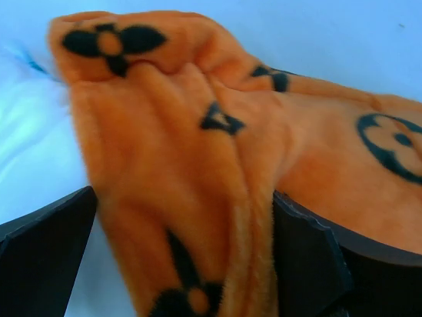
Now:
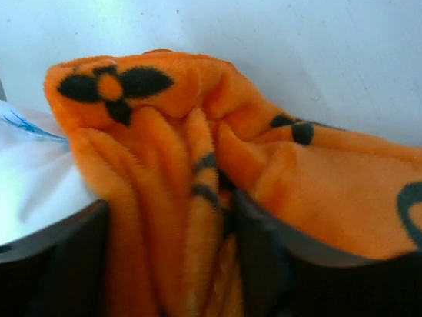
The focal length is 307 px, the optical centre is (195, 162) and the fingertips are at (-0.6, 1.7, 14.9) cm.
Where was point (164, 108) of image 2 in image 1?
[159, 63]
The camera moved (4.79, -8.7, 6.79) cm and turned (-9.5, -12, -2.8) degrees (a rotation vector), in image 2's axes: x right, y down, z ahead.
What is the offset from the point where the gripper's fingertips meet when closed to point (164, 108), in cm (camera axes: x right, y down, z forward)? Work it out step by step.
In image 1: (159, 63)
Lens distortion: small
Without the rotation = (159, 63) rotated by (9.5, 12, 2.8) degrees = (230, 3)
Disparity in y = 3 − 108 = -105 px
Pixels from centre = 3 − 162 = -159 px
Depth = (focal length × move down − pixels from centre × move ahead) ÷ disparity = (307 × (-8.7) − (-159) × 6.79) ÷ (-105) = (-2670.9 − (-1079.61)) ÷ (-105) = -1591.29 ÷ (-105) = 15.2 cm
Right of the camera = (x − centre x) × depth ÷ focal length = (164 − 195) × 15.2 ÷ 307 = -1.5 cm
Down from the camera = (y − centre y) × depth ÷ focal length = (108 − 162) × 15.2 ÷ 307 = -2.7 cm
From the fingertips = (right, down, depth) − fingertips = (-1.5, -2.7, 15.2) − (-0.6, 1.7, 14.9) = (-0.9, -4.4, 0.3) cm
Between the fingers? no
